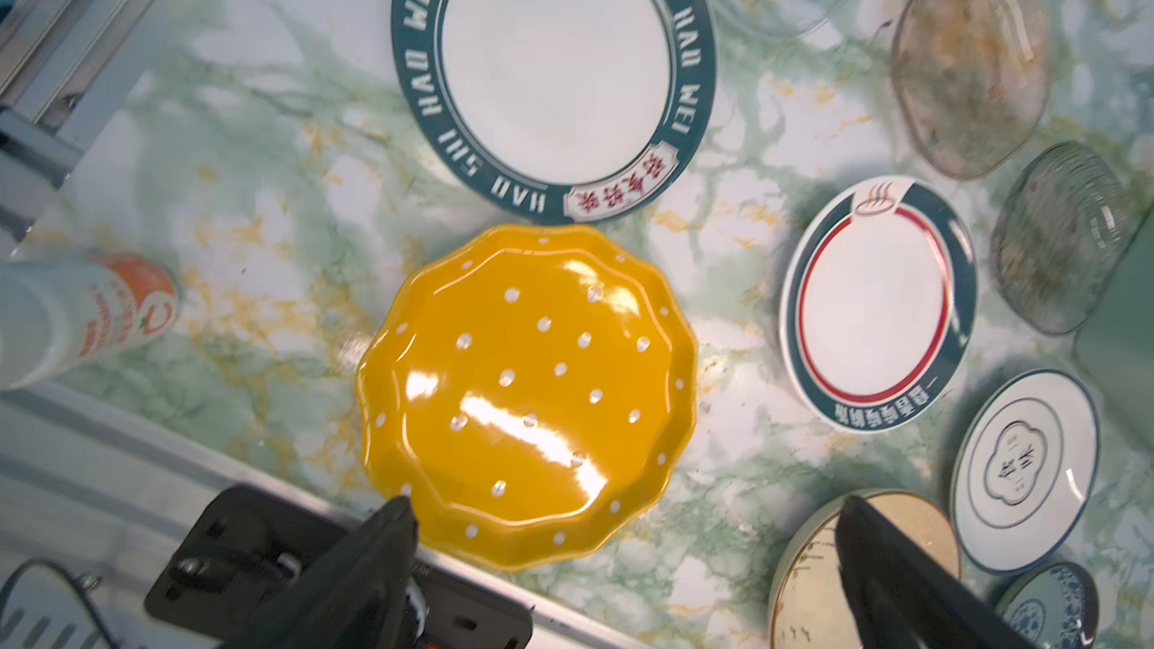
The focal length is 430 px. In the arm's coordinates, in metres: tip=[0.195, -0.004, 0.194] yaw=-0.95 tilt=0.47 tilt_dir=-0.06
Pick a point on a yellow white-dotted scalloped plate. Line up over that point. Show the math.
Yellow white-dotted scalloped plate: pixel (526, 372)
Going straight down, the gripper lands at: (527, 332)
Offset right in the image ≈ 0.000 m
Offset up in the image ≈ -0.024 m
Image right, in the arm's axes = (cos(yaw), sin(yaw)) = (cos(-0.95), sin(-0.95)) = (0.582, -0.813)
Image up, in the arm's axes = (-sin(yaw), cos(yaw)) = (0.813, 0.582)
Move = offset right · image right + offset up · image up = 0.000 · (0.582, -0.813) + (-0.024) · (0.813, 0.582) = (-0.020, -0.014) m
Goal = tip + move = (0.195, -0.004) + (-0.020, -0.014) = (0.175, -0.018) m
Distance to move = √((-0.020)² + (-0.014)²) = 0.024 m
Lined up already (within 0.02 m)? 0.024 ≥ 0.02, so no
